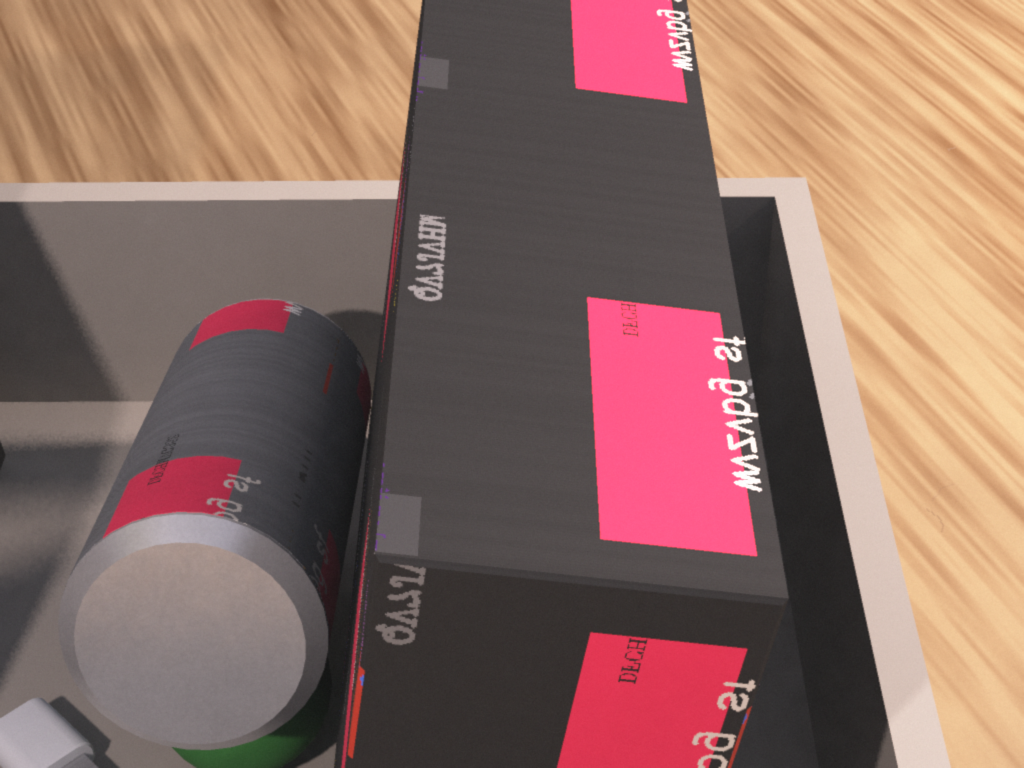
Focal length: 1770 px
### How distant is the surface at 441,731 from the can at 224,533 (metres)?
0.086 metres

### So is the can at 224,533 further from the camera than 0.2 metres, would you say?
yep

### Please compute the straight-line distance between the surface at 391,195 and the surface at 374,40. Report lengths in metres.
0.254 metres

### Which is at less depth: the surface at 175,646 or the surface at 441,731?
the surface at 441,731

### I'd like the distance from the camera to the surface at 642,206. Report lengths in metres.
0.329 metres

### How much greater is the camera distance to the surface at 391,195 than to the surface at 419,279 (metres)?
0.197 metres

